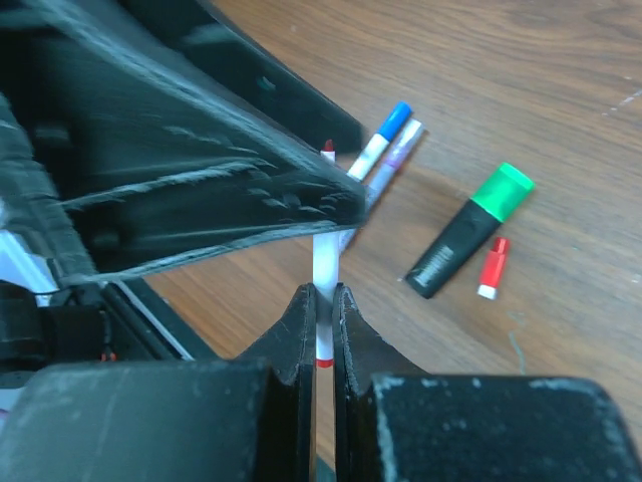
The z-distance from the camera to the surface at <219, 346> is 37.1 centimeters.
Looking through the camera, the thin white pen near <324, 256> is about 12.2 centimeters away.
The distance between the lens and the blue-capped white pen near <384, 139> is 30.7 centimeters.
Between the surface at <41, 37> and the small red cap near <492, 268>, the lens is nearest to the surface at <41, 37>.
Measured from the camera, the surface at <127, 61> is 8.6 centimeters away.
